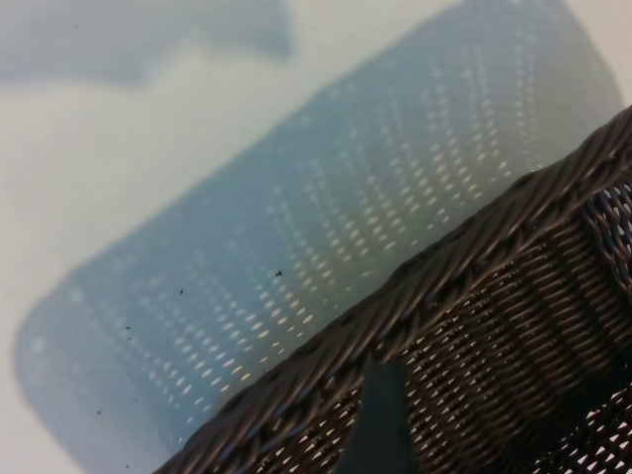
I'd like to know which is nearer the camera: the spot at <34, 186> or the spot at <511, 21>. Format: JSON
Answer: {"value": "spot at <34, 186>"}
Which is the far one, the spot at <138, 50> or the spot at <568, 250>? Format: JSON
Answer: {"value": "spot at <568, 250>"}
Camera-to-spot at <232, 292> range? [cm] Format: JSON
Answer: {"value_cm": 23.2}
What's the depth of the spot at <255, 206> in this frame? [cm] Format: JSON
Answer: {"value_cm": 23.1}
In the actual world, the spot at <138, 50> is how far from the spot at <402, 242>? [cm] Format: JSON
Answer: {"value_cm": 14.8}
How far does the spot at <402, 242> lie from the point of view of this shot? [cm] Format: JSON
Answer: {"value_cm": 25.6}
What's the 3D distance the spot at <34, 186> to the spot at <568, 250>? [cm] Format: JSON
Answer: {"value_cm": 25.9}
